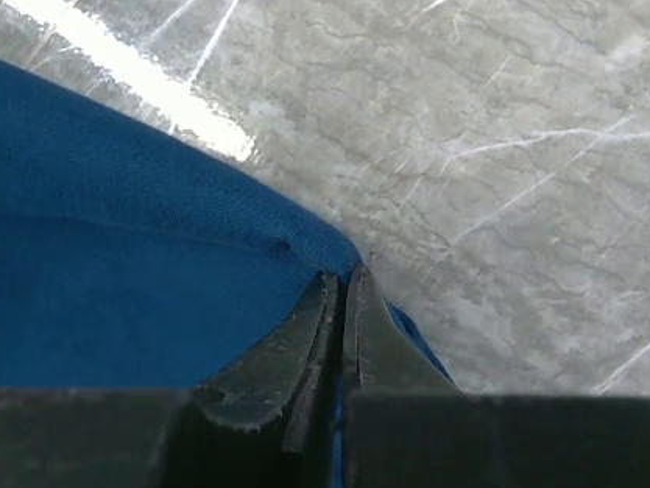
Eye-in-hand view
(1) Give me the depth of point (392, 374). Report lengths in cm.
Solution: That's 8 centimetres.
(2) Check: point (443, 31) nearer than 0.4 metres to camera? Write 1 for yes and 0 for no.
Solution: 1
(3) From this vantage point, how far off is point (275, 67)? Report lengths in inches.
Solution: Its depth is about 8 inches.
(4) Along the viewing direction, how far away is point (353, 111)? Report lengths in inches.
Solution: Somewhere near 8 inches.
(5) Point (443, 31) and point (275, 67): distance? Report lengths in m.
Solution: Best guess: 0.06 metres.
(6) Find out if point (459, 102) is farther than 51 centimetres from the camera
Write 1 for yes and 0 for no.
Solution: 0
